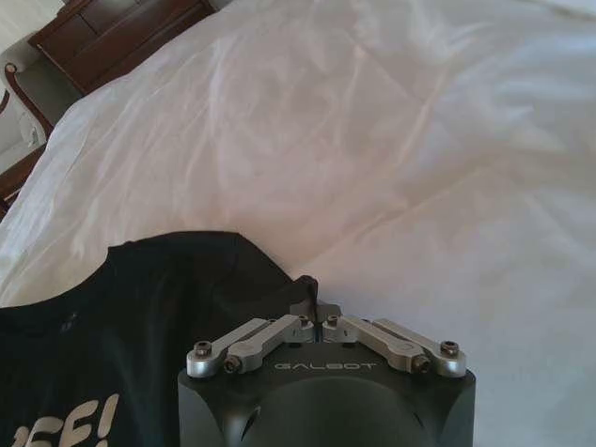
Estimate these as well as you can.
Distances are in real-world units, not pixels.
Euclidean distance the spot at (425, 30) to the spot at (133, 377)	19.9 inches
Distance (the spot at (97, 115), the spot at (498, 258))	43.2 inches
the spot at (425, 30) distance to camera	18.1 inches
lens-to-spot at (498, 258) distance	9.4 inches
